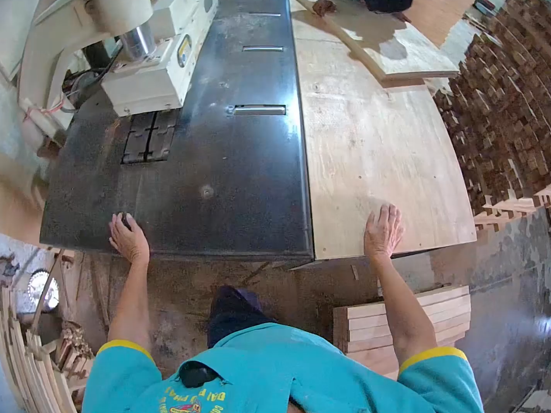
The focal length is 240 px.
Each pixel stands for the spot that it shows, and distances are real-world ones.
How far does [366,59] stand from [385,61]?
0.286 feet

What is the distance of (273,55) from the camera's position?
787 millimetres

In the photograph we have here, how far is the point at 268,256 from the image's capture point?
1.905 feet

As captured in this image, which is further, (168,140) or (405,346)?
(168,140)

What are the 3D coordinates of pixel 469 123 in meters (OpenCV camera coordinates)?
(1.092, -0.465, 0.952)

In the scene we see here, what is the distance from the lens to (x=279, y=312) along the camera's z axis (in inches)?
48.42

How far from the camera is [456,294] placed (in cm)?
99.1

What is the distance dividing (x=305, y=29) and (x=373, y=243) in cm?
95.7

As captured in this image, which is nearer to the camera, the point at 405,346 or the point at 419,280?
the point at 405,346

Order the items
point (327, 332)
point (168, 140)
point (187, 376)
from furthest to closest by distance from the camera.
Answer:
point (327, 332) > point (168, 140) > point (187, 376)

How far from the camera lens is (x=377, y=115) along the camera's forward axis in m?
0.71

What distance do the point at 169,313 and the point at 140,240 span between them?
93.8 centimetres

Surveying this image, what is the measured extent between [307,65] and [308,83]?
4.01 inches

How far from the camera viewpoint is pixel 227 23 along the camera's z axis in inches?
34.28

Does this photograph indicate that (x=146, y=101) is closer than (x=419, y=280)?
Yes

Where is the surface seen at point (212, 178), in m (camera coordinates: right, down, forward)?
(-0.170, -0.073, 0.620)

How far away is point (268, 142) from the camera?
2.168 feet

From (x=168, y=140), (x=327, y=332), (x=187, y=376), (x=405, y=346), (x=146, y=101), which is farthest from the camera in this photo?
(x=327, y=332)

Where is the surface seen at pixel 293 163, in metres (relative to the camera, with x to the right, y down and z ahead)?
(0.048, -0.116, 0.638)

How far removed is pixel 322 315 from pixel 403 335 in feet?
3.25

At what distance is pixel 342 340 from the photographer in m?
0.99

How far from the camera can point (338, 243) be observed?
1.909ft

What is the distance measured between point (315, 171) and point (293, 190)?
0.289 ft
